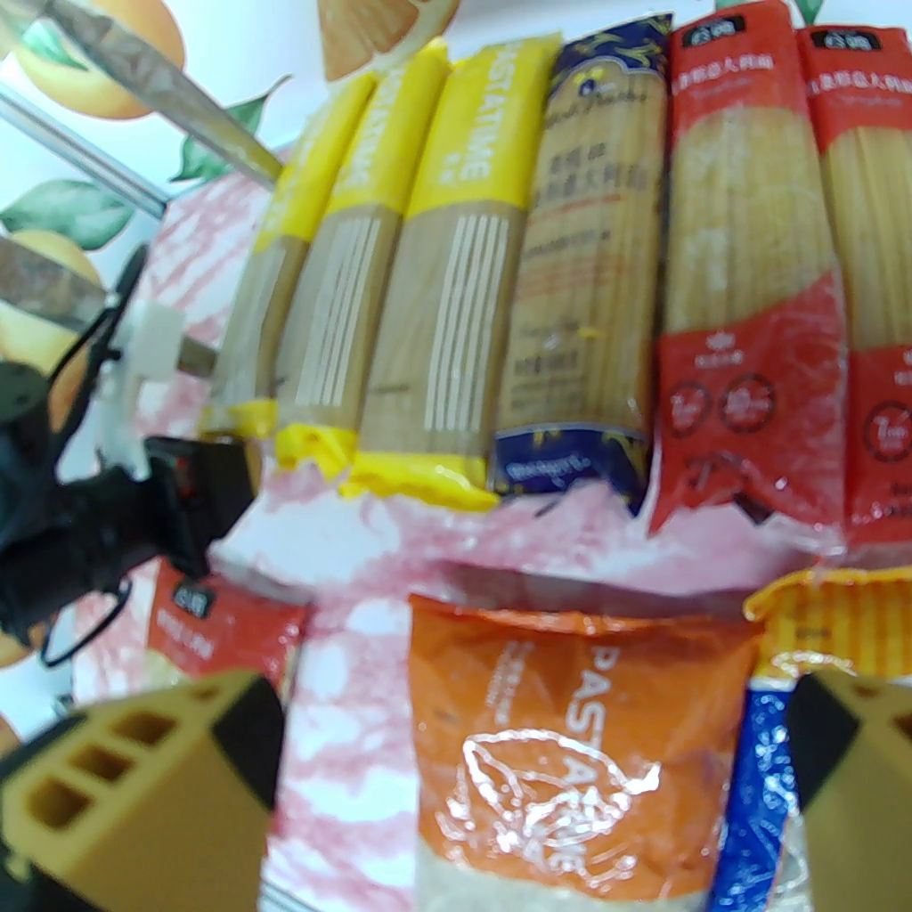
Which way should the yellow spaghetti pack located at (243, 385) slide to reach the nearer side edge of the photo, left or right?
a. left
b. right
a. left
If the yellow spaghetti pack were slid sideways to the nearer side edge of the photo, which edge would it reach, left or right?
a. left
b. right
a. left
